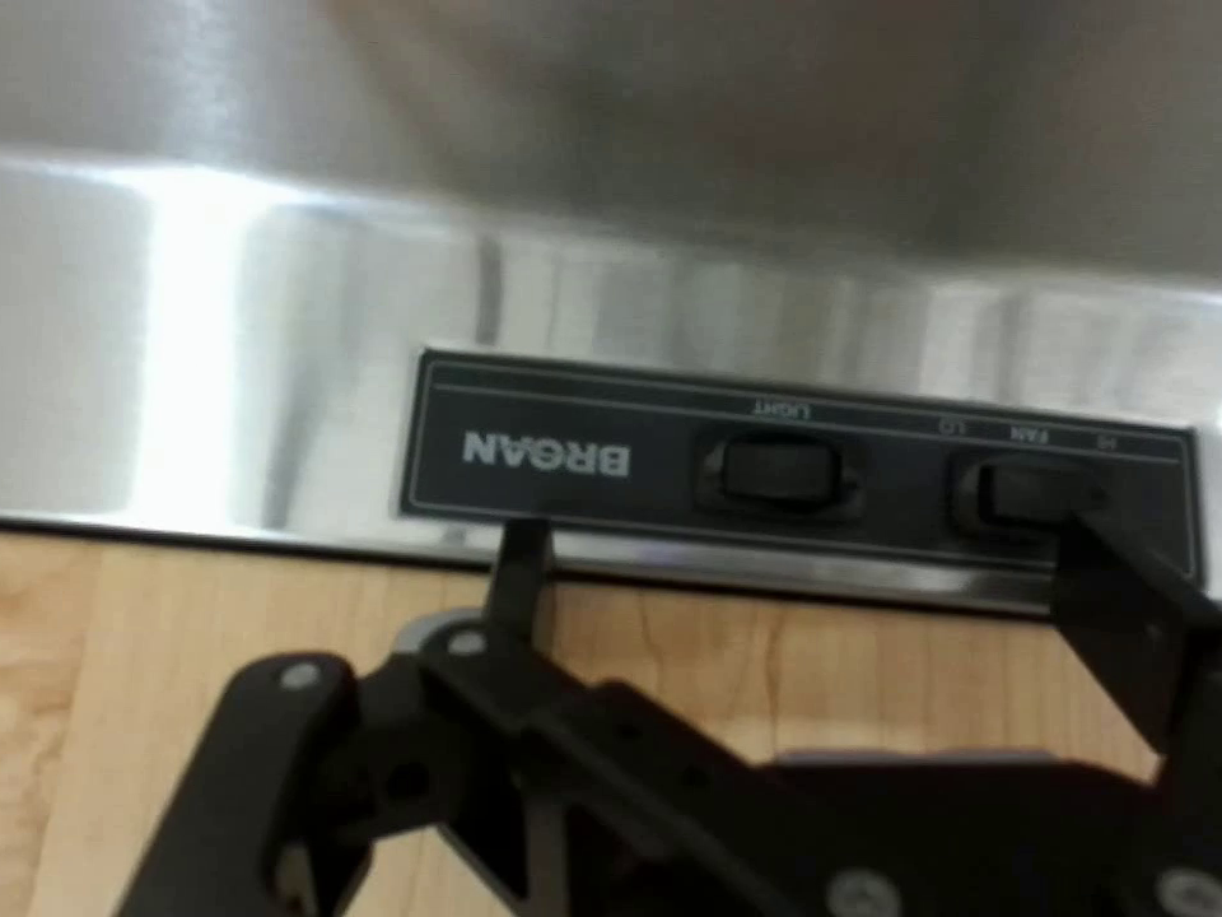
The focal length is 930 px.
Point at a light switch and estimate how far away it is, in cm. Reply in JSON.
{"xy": [783, 474], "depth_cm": 16.6}
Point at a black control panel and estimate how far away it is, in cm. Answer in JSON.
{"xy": [901, 459], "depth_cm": 17.0}
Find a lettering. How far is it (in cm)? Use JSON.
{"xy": [545, 454], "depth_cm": 16.5}
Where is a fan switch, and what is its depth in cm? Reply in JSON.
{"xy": [1021, 489], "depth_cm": 16.7}
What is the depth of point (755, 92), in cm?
15.0
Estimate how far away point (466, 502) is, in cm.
16.2
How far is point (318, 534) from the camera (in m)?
0.159
